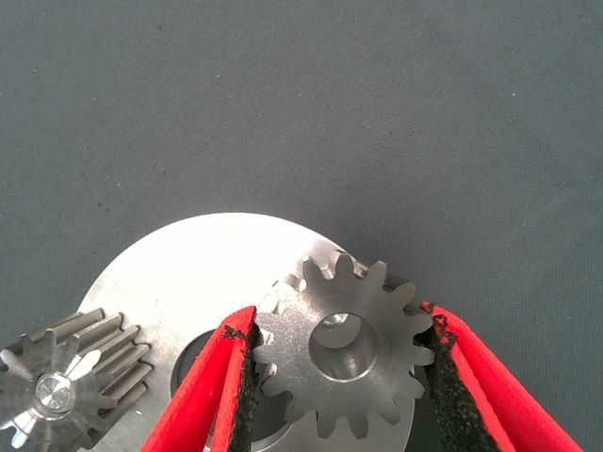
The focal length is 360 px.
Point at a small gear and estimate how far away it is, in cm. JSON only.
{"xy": [337, 348], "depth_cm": 9.1}
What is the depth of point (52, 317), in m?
0.147
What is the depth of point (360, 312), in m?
0.079
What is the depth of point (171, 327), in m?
0.137
